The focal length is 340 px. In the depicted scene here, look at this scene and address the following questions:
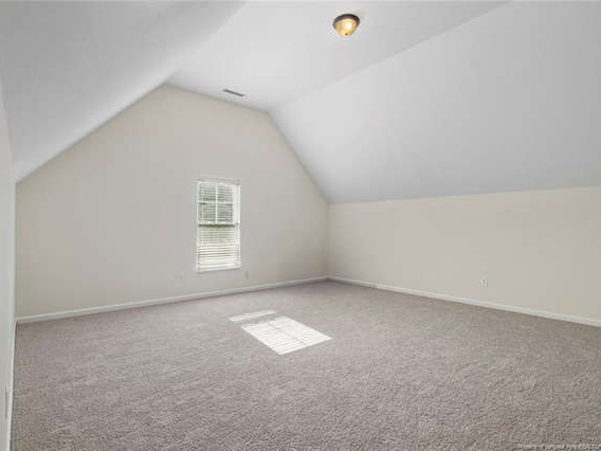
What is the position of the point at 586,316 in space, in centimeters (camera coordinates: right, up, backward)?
(319, -101, -385)

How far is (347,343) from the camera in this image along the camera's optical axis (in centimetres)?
318

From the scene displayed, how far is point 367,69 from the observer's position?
4.03 meters

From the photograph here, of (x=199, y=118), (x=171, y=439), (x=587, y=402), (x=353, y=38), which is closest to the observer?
(x=171, y=439)

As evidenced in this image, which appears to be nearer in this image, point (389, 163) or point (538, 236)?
point (538, 236)

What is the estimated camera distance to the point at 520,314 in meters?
4.20

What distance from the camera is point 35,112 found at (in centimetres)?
176

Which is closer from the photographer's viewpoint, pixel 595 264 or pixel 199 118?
pixel 595 264

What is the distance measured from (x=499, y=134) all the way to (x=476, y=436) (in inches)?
129

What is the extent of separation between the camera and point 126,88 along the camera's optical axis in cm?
275

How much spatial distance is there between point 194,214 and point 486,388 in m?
4.05

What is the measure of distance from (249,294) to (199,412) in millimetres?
3255

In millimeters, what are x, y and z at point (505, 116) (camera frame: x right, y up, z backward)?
(2199, 1166, -3685)

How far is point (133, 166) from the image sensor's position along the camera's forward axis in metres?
4.41

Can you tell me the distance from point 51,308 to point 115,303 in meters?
0.67

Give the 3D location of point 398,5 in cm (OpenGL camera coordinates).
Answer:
(82, 184, -285)

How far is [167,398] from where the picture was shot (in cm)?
218

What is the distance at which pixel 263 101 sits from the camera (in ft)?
17.2

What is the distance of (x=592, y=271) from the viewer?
382 cm

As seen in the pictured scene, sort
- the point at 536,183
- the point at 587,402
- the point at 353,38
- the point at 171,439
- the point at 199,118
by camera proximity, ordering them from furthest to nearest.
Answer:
the point at 199,118
the point at 536,183
the point at 353,38
the point at 587,402
the point at 171,439

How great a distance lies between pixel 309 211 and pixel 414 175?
214 cm

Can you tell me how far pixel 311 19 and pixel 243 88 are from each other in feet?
6.23
